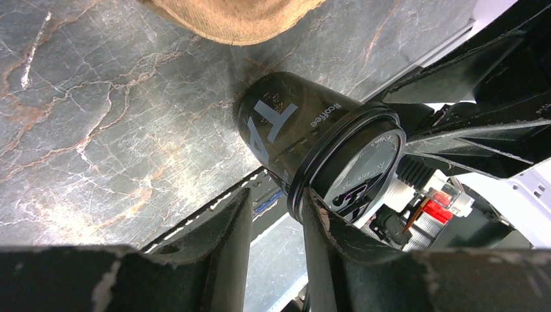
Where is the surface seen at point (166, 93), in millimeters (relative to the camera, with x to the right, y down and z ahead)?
(-67, -37, 164)

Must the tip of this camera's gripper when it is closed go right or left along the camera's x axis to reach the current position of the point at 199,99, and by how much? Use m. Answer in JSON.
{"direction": "left", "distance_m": 0.051}

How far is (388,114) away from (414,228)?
413.2 cm

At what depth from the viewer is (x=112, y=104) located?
0.146 m

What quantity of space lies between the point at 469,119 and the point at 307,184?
0.111 metres

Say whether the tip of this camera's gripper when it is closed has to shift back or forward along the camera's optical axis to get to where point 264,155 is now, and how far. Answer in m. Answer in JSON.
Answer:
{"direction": "forward", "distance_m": 0.028}

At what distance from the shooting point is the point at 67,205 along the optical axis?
0.158 m

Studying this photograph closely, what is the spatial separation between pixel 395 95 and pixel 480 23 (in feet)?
1.626

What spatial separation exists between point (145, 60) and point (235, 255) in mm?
114

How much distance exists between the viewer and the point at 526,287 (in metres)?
0.030

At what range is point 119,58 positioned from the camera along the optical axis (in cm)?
13.6

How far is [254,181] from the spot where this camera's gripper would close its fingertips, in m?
0.139

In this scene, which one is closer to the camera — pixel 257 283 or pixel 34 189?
pixel 34 189

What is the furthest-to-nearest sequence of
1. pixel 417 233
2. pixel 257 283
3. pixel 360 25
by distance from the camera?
pixel 417 233 > pixel 257 283 > pixel 360 25

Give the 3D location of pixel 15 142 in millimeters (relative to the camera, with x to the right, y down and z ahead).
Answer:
(-119, -7, 125)

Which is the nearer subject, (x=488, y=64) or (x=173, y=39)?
(x=173, y=39)

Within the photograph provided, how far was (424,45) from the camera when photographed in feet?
1.374

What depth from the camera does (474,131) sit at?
17.0 cm

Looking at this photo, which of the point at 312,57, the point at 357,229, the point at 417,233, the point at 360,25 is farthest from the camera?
the point at 417,233

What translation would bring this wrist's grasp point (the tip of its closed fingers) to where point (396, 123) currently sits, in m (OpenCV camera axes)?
(0.068, -0.037, 0.010)

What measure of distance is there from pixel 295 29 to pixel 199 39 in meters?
0.082

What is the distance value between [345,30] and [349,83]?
7.2 cm

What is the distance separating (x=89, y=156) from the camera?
0.500ft

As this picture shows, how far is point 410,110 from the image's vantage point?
38.2 centimetres

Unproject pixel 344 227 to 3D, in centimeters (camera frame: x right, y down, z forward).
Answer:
(2.1, 2.3, 9.1)

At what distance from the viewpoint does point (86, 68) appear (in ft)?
0.422

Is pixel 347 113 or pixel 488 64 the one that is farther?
pixel 488 64
